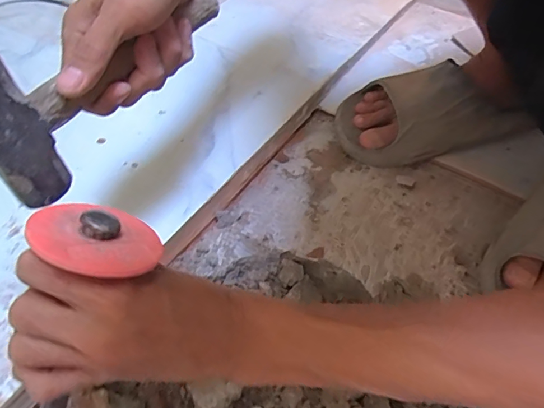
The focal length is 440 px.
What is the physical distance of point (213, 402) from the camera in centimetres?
36.8

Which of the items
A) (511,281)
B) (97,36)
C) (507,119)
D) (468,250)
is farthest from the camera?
(507,119)

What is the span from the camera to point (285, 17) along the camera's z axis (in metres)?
0.722

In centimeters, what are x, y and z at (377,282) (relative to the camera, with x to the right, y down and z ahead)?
(10.5, 7.8, 46.2)

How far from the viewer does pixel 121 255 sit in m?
0.249

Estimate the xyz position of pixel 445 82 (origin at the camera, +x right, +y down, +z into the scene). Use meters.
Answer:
(0.205, -0.144, 0.537)

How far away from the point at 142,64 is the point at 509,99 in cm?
44.1

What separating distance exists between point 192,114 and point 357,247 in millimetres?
258

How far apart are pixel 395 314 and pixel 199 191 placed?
0.260 m

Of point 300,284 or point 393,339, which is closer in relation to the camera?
point 393,339

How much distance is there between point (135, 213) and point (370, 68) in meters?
0.442

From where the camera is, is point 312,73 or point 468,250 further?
point 312,73

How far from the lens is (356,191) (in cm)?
53.6

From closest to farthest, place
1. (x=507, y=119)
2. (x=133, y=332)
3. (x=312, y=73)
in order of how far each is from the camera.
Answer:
(x=133, y=332)
(x=507, y=119)
(x=312, y=73)

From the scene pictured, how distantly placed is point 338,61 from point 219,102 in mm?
197

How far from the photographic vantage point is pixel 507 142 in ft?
1.893

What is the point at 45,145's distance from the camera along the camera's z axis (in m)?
0.270

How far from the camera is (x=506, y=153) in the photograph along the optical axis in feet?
1.916

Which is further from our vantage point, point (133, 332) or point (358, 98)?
point (358, 98)

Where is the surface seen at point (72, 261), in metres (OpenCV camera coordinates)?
(-0.105, 0.030, 0.228)

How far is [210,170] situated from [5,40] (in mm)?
417

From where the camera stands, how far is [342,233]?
49.4cm

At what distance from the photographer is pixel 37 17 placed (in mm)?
677
